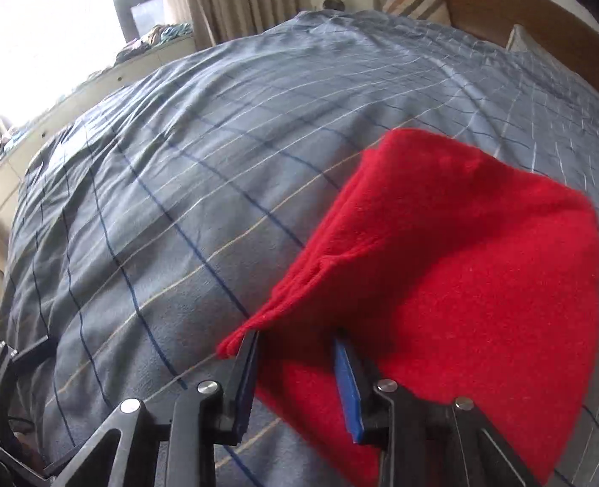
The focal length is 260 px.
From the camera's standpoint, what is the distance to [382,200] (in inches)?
4.89

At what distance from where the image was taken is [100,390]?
95 mm

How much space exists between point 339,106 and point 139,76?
170.4 cm

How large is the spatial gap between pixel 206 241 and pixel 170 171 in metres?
0.10

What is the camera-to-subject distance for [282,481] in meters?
0.07

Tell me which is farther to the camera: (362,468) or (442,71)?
(442,71)

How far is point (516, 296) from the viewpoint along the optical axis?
0.10 meters

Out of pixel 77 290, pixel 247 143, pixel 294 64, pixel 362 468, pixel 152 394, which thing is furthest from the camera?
pixel 294 64

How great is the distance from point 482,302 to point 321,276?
3.23 inches

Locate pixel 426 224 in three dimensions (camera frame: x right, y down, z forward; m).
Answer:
(0.064, -0.011, 0.122)

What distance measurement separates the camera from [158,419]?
0.06 m

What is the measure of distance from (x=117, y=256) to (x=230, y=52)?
1.946 feet

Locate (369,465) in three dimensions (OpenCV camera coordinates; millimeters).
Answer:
(28, 84, 71)

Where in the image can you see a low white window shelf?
(80, 93)

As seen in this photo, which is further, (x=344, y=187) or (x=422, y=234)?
(x=344, y=187)

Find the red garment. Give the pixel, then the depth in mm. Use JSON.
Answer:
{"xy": [459, 268], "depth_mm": 115}

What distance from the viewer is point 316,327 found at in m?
0.11

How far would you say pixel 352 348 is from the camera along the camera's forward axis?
0.09 m

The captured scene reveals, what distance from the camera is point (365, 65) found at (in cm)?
36.8
